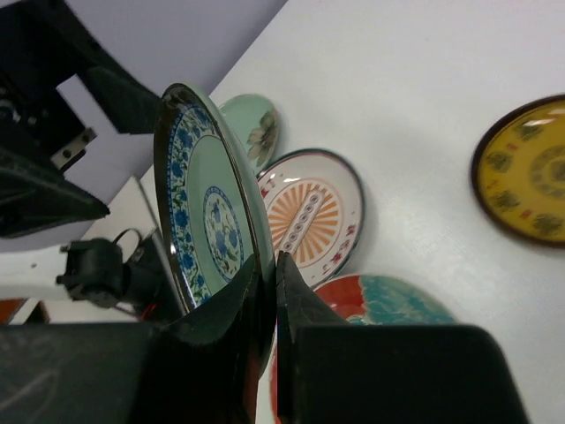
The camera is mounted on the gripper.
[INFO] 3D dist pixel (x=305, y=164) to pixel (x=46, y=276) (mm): 371
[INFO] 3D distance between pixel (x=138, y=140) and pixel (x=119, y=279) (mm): 338
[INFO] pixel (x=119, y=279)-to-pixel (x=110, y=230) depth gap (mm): 244
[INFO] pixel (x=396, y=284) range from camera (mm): 338
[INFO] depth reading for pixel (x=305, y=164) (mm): 472
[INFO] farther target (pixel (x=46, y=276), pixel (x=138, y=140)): pixel (x=138, y=140)
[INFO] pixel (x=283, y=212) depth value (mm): 476
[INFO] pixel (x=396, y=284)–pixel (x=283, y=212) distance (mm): 190
